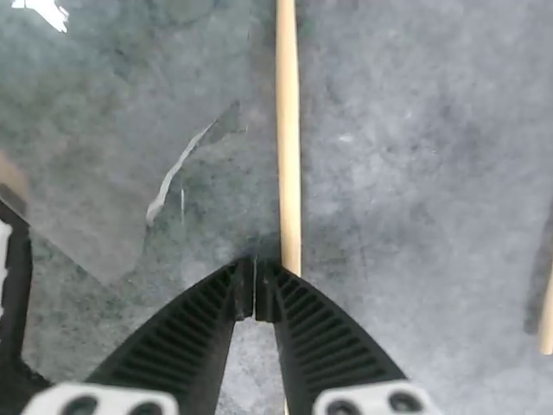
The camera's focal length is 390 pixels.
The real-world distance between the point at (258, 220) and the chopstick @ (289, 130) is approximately 1.1 in.
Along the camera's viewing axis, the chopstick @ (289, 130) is 4.0 in out.
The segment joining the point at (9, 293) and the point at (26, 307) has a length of 0.3 in.
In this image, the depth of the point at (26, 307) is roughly 5.0 in.
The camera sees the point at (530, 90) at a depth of 3.9 in.
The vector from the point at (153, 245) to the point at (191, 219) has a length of 0.6 in.
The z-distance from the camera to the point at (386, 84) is 3.9 in.
